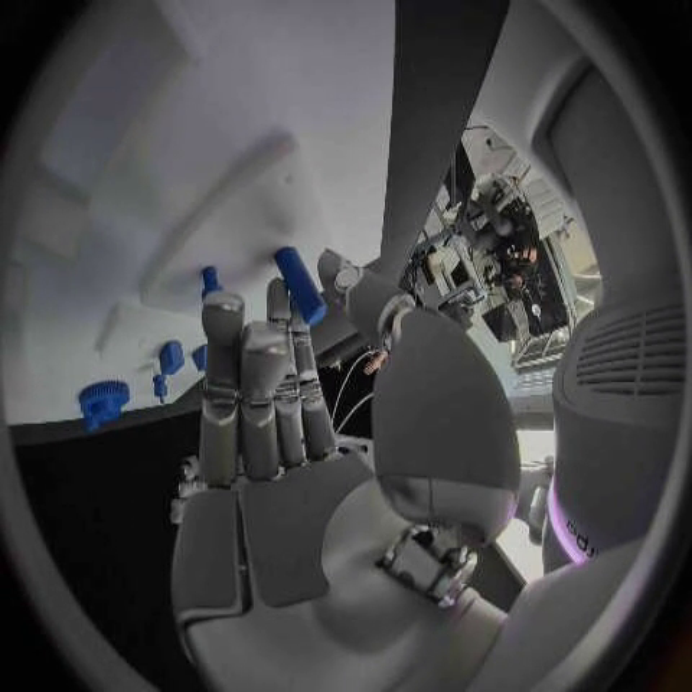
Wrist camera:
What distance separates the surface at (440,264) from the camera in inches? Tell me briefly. Close to 45.8 in.
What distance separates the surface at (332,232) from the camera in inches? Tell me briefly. Close to 5.5 in.
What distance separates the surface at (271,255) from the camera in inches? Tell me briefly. Close to 4.8 in.
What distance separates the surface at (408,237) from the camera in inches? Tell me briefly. Close to 8.4 in.
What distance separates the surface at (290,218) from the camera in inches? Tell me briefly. Close to 4.1 in.
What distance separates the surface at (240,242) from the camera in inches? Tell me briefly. Close to 3.7 in.
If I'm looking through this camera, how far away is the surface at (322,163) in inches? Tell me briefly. Maybe 3.3 in.
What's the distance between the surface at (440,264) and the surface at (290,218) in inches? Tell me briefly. Somewhere around 52.1 in.
